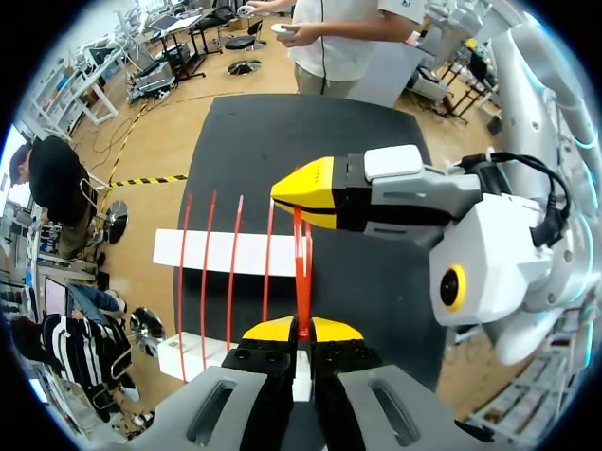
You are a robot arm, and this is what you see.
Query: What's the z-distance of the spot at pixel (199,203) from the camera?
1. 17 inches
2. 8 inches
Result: 1
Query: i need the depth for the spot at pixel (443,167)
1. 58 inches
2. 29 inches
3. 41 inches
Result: 1
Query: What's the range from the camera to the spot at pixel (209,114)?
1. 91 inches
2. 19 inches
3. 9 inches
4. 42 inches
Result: 2
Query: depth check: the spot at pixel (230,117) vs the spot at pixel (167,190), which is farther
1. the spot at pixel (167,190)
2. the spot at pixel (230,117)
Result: 1
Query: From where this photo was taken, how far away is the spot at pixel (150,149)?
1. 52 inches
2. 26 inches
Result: 1
